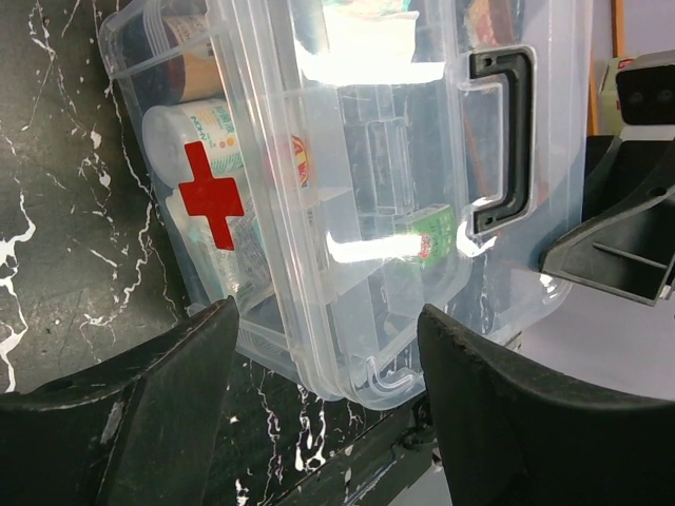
The lateral offset of the black handle at x=509, y=62 from the gripper fingertips is 8.2 cm to the right.
